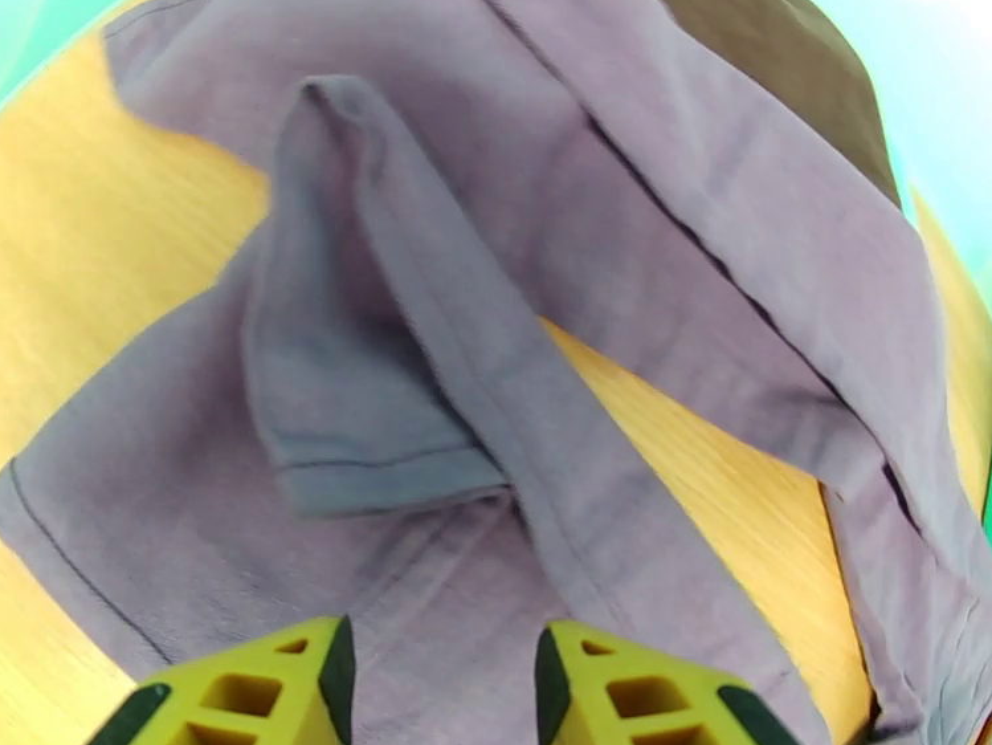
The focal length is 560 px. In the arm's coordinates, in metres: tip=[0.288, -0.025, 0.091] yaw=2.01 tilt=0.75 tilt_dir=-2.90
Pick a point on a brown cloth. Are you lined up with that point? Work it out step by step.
Brown cloth: pixel (731, 7)
Going straight down, the gripper lands at: (409, 588)
Error right in the picture ≈ 0.141 m
Error up in the picture ≈ 0.246 m
Picture right, in the arm's axes = (cos(yaw), sin(yaw)) = (cos(2.01), sin(2.01)) = (-0.425, 0.905)
Picture up, in the arm's axes = (-sin(yaw), cos(yaw)) = (-0.905, -0.425)
Move = error right × picture right + error up × picture up = 0.141 × (-0.425, 0.905) + 0.246 × (-0.905, -0.425) = (-0.283, 0.023) m
New position = tip + move = (0.288, -0.025) + (-0.283, 0.023) = (0.005, -0.002) m
Distance to move = √((-0.283)² + 0.023²) = 0.284 m
Lined up (within 0.02 m)? 0.284 ≥ 0.02, so no
